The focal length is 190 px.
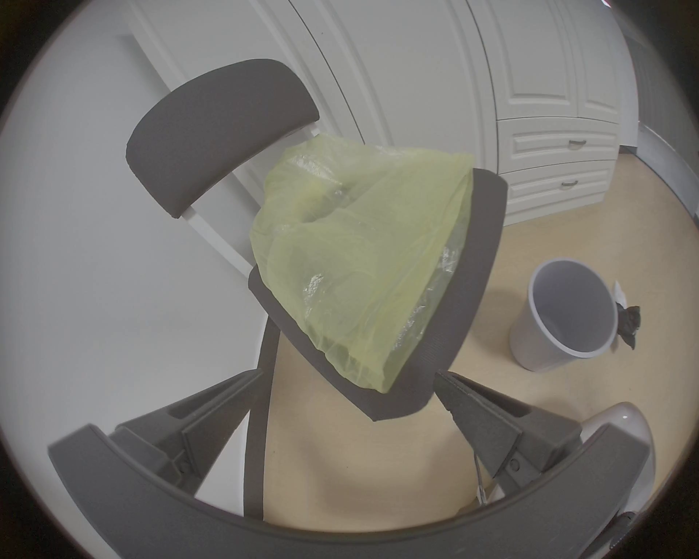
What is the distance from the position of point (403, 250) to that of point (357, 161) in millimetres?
180

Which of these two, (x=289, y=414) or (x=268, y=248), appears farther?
(x=289, y=414)

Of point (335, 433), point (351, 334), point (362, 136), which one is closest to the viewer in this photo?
point (351, 334)

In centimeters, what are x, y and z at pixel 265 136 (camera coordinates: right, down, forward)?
(-16.2, -27.8, 28.9)

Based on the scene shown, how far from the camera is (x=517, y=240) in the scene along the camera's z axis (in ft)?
1.94

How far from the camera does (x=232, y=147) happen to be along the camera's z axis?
0.851 feet

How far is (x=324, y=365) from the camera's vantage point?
174mm

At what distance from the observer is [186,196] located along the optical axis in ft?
0.78

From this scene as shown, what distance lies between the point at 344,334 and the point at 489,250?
0.18 metres

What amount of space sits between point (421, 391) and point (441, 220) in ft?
0.48

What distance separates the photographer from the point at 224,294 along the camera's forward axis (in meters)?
0.61

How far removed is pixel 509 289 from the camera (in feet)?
1.69

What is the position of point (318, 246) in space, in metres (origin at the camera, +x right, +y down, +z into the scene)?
(-0.023, -0.026, 0.140)

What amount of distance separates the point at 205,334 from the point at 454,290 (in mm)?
672

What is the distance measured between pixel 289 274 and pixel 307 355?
3.98 inches

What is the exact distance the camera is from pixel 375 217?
18.5 cm

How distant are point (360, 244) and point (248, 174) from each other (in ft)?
1.84

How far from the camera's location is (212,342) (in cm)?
51.4

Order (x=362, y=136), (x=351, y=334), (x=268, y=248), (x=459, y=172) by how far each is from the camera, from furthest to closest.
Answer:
(x=362, y=136) > (x=459, y=172) > (x=268, y=248) > (x=351, y=334)

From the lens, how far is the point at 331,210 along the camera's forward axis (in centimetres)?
19.6

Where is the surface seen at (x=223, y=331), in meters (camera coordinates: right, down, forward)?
(-0.436, 0.174, 0.566)

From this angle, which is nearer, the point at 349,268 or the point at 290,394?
the point at 349,268

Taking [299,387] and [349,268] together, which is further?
[299,387]
